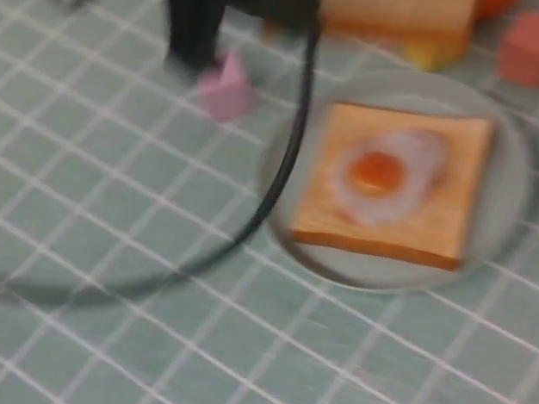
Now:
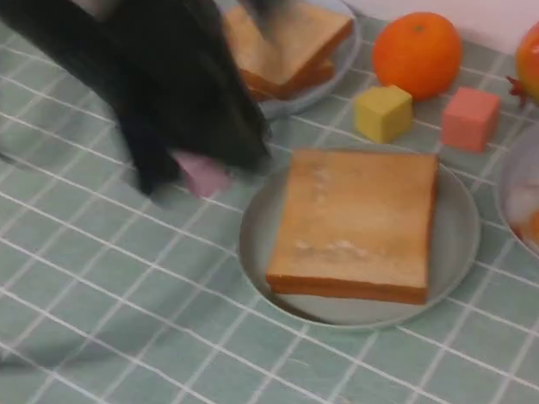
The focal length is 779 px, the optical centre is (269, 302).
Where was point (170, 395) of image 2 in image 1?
[174, 352]
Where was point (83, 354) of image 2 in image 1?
[81, 298]
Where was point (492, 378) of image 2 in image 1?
[526, 356]
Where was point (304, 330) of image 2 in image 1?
[324, 288]
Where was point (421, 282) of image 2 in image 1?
[459, 251]
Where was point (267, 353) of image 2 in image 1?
[281, 311]
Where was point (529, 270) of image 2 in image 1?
out of view
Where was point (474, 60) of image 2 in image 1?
out of view
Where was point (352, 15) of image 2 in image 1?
out of view
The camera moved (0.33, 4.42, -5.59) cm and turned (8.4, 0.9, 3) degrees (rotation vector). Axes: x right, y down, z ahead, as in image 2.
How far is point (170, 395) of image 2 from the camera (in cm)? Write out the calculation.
Same point in image 1: (174, 352)
Lens distortion: small
Corrected for the turn = (174, 352) rotated by (-8.4, -0.9, -3) degrees = (165, 474)
Shift in y = 474 - 395 = 79 px
Pixels from centre = 474 - 302 = 172 px
Depth = (focal length * move down - pixels from centre * move ahead) / shift = (779 * 4.42 - 172 * (-5.59)) / 79 = (3443.18 - (-961.48)) / 79 = 4404.66 / 79 = 55.8 cm
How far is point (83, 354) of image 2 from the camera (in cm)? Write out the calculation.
Same point in image 1: (81, 298)
Lens distortion: small
Corrected for the turn = (81, 298) rotated by (-8.4, -0.9, -3) degrees = (69, 423)
Shift in y = 423 - 354 = 69 px
Pixels from centre = 423 - 302 = 121 px
Depth = (focal length * move down - pixels from centre * move ahead) / shift = (779 * 4.42 - 121 * (-5.59)) / 69 = (3443.18 - (-676.39)) / 69 = 4119.57 / 69 = 59.7 cm
